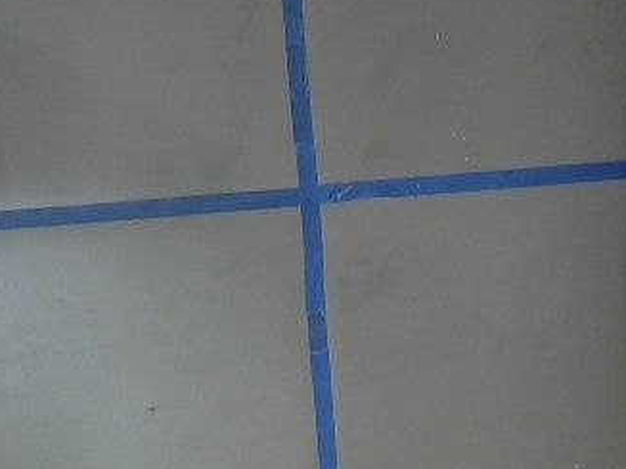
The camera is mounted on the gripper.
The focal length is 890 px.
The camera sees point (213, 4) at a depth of 17.7 inches.
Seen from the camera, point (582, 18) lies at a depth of 17.9 inches.
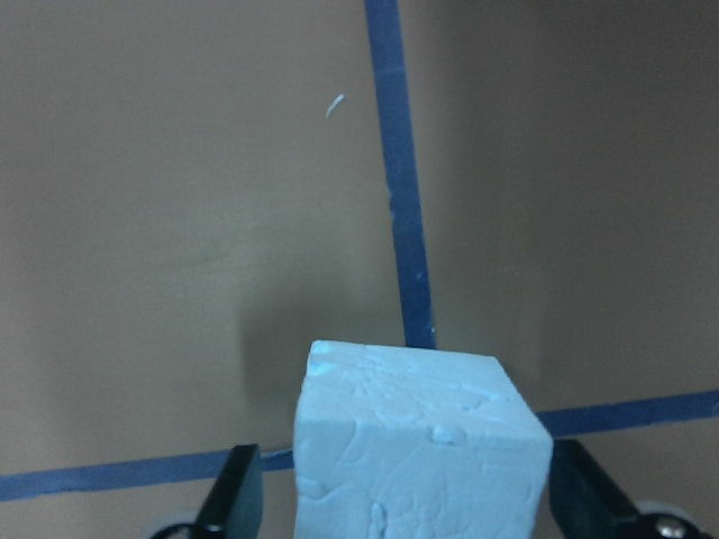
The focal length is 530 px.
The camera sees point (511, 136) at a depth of 6.8 inches.
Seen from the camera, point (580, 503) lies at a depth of 4.9 inches.
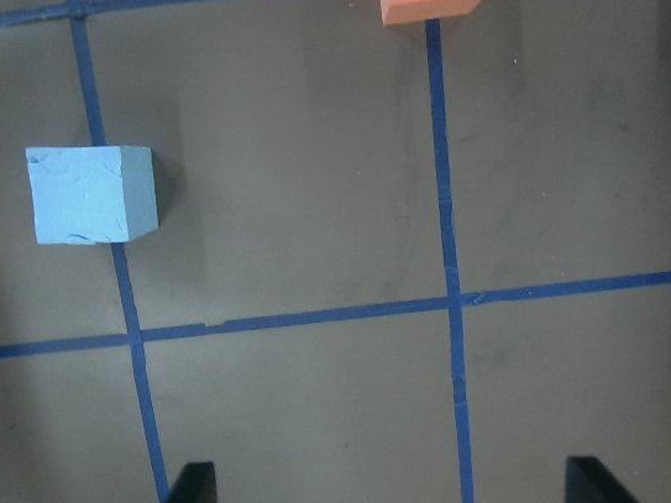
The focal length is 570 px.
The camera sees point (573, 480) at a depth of 5.4 inches.
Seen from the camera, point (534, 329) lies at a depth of 17.0 inches.
